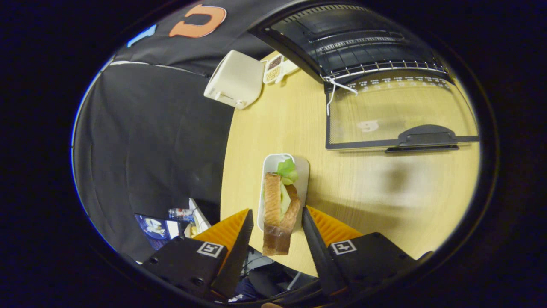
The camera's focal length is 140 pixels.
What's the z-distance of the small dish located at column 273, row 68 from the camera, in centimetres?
34.6 cm
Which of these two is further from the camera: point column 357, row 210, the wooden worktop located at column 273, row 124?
the wooden worktop located at column 273, row 124
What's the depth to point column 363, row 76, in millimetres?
152 mm
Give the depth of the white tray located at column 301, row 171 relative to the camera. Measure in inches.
8.3 in
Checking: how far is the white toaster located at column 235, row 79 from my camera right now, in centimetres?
29.7 cm
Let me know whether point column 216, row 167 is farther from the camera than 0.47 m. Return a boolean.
true
